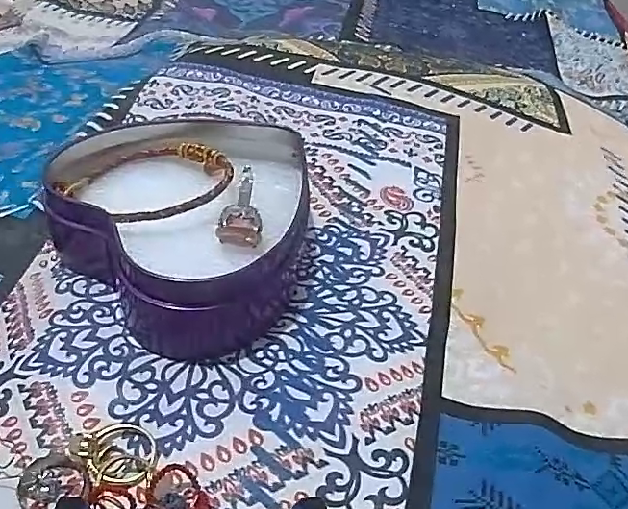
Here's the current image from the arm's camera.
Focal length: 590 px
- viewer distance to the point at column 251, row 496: 14.9 cm
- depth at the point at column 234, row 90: 31.5 cm
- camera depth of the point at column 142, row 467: 15.4 cm
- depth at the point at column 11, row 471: 14.9 cm
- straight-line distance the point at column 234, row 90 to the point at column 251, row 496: 22.8 cm
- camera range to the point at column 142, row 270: 16.9 cm
